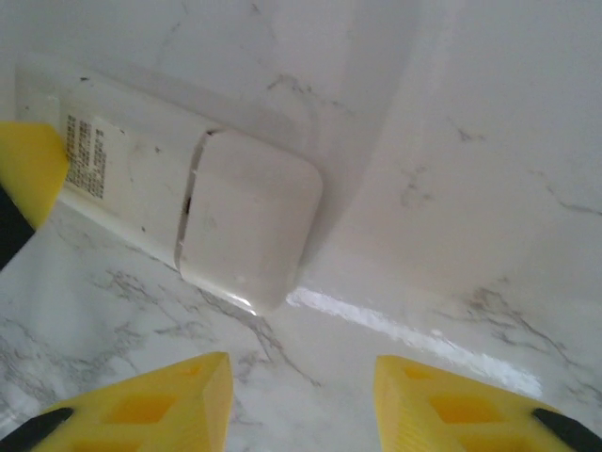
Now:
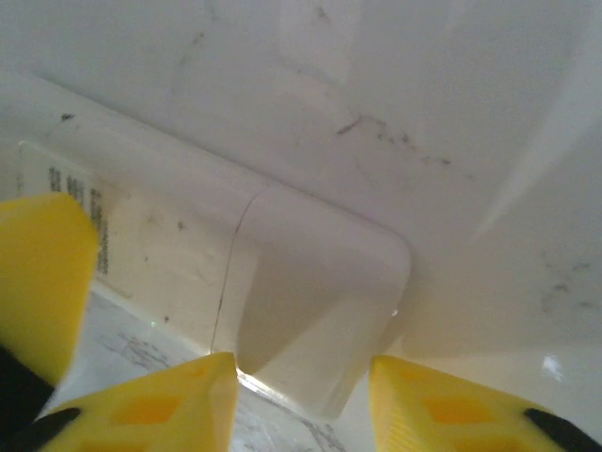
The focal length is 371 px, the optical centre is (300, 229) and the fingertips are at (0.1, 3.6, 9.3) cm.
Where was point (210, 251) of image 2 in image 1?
[176, 166]
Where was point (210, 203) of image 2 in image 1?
[178, 132]
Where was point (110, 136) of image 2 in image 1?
[112, 93]
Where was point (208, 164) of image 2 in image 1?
[179, 110]
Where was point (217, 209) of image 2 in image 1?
[183, 135]
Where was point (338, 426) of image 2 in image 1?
[275, 324]
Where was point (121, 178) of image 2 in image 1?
[119, 120]
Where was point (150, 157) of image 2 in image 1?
[139, 105]
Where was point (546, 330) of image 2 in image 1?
[405, 220]
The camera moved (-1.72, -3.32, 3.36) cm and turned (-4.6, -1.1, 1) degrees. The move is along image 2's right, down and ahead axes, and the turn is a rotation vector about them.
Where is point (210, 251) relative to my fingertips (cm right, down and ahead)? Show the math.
In image 1: (176, 166)
Lens distortion: small
With the camera's turn undone = (176, 166) rotated by (4.6, 1.1, -1) degrees = (181, 138)
Shift in y = 138 - 251 = -113 px
Pixels from centre = 138 - 229 = -91 px
Depth = (focal length * move down - pixels from centre * move ahead) / shift = (371 * (-3.32) - (-91) * 3.36) / (-113) = (-1231.72 - (-305.76)) / (-113) = -925.96 / (-113) = 8.2 cm
Right of the camera = (x - centre x) * depth / focal length = (210 - 300) * 8.2 / 371 = -2.0 cm
Down from the camera = (y - centre y) * depth / focal length = (251 - 229) * 8.2 / 371 = 0.5 cm
From the fingertips = (right, down, depth) - fingertips = (-2.0, 0.5, 8.2) - (0.1, 3.6, 9.3) = (-2.1, -3.1, -1.1) cm
Would closing now pinch that exact spot? no
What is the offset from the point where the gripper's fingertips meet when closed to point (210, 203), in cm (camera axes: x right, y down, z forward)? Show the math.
In image 1: (178, 132)
Lens distortion: small
With the camera's turn undone = (178, 132) rotated by (4.6, 1.1, -1) degrees = (181, 102)
Shift in y = 102 - 203 = -101 px
Pixels from centre = 102 - 229 = -127 px
Depth = (focal length * move down - pixels from centre * move ahead) / shift = (371 * (-3.32) - (-127) * 3.36) / (-101) = (-1231.72 - (-426.72)) / (-101) = -805 / (-101) = 8.0 cm
Right of the camera = (x - centre x) * depth / focal length = (210 - 300) * 8.0 / 371 = -1.9 cm
Down from the camera = (y - centre y) * depth / focal length = (203 - 229) * 8.0 / 371 = -0.6 cm
From the fingertips = (right, down, depth) - fingertips = (-1.9, -0.6, 8.0) - (0.1, 3.6, 9.3) = (-2.0, -4.2, -1.3) cm
Would closing now pinch that exact spot? no
